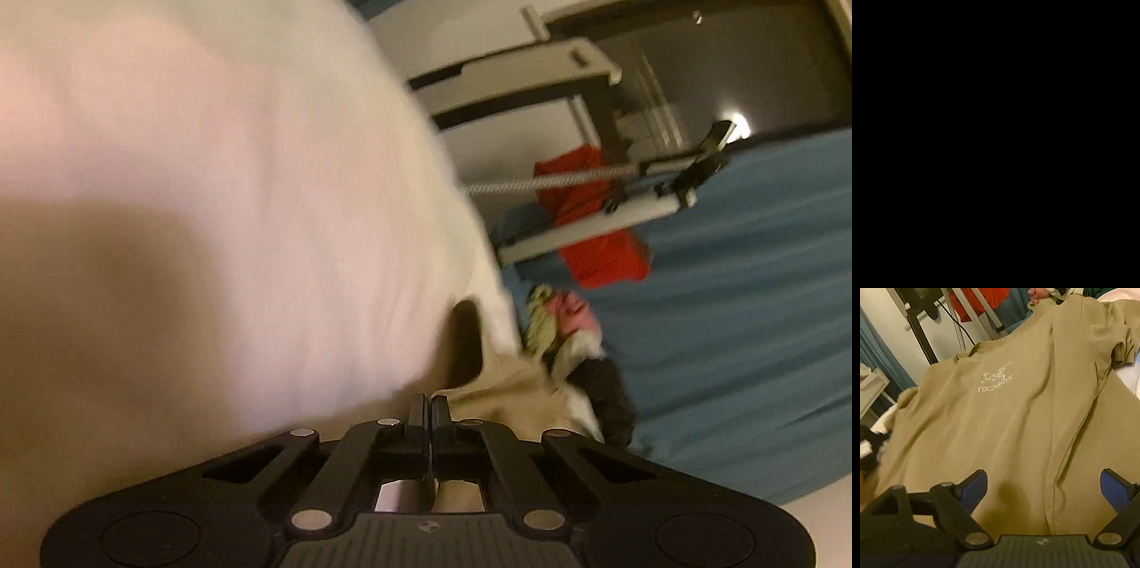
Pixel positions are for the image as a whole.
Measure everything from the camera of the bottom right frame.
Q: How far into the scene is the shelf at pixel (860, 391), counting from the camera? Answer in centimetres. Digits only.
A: 133.2
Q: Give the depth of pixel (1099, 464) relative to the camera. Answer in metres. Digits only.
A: 0.161
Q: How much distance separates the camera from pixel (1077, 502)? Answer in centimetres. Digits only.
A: 14.8
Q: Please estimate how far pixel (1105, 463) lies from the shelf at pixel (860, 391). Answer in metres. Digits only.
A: 1.600
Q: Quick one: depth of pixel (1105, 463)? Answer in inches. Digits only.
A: 6.2
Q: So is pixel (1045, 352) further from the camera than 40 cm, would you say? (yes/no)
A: no
